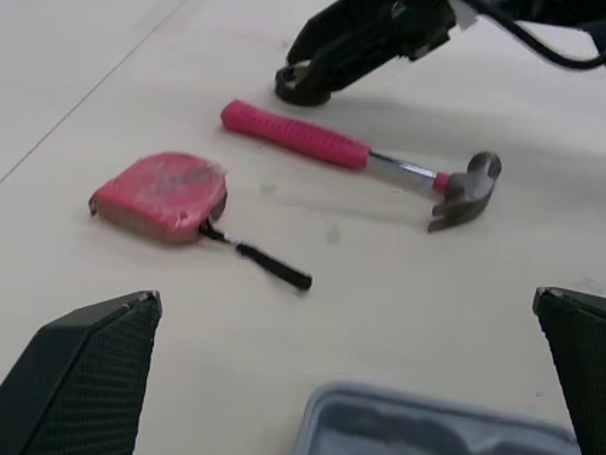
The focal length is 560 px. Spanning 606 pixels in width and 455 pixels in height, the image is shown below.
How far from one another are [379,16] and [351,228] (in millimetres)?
142

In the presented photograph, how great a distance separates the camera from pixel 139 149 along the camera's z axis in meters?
0.35

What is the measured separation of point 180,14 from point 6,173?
26.3cm

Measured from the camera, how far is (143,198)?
11.65 inches

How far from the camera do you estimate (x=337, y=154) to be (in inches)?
13.67

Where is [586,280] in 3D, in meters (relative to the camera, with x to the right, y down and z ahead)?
(0.147, 0.028, 0.289)

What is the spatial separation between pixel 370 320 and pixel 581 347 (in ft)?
0.56

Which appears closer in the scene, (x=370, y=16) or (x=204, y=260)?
(x=204, y=260)

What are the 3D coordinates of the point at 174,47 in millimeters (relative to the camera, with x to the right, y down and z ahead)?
(-107, -148, 469)

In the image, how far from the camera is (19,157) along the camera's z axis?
33.8 cm

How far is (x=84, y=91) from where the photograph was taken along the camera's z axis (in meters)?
0.40

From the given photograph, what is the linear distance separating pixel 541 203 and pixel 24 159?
12.20 inches

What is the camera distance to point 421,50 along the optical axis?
0.36 meters

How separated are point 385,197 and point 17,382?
28.0 cm

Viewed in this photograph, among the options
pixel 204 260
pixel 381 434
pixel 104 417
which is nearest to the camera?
pixel 104 417

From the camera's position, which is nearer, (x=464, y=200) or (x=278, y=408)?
(x=278, y=408)

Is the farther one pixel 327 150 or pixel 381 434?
pixel 327 150

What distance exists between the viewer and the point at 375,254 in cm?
29.2

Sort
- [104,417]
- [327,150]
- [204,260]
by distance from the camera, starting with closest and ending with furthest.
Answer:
[104,417] → [204,260] → [327,150]

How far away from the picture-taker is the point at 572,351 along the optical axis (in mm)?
90

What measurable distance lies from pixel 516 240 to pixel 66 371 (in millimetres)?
282

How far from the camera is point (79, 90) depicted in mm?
406

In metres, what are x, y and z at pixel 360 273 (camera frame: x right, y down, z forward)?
(0.027, 0.023, 0.280)
